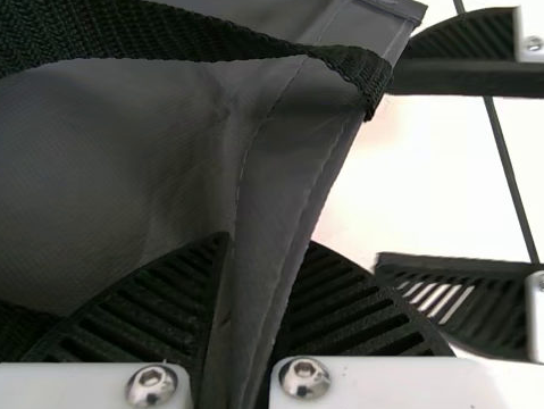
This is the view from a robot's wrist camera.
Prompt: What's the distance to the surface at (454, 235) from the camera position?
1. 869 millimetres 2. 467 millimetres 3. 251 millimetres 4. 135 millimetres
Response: 2. 467 millimetres

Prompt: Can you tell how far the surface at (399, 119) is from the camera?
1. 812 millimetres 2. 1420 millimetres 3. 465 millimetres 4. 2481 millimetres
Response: 3. 465 millimetres

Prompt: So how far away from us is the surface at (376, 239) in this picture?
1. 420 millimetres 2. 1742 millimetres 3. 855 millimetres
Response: 1. 420 millimetres

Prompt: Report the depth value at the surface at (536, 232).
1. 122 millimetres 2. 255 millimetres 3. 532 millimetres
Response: 3. 532 millimetres

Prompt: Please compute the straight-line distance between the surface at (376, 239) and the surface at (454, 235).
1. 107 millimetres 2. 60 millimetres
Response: 1. 107 millimetres

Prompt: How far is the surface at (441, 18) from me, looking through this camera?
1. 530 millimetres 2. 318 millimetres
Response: 1. 530 millimetres

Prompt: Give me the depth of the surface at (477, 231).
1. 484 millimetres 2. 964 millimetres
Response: 1. 484 millimetres

